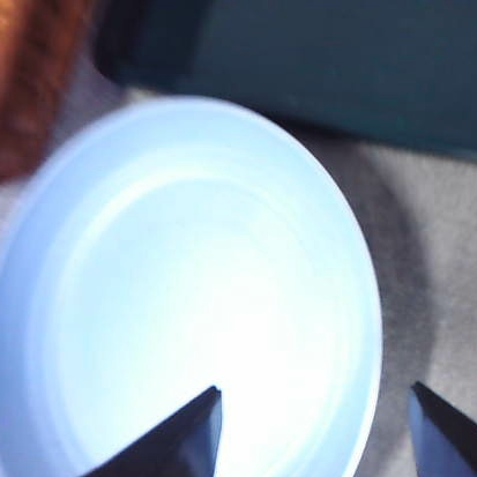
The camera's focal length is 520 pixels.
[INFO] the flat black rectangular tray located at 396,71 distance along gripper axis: 11.8 centimeters
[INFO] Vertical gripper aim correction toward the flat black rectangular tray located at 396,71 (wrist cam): Up
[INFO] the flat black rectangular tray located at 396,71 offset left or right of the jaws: Right 3.2 centimeters
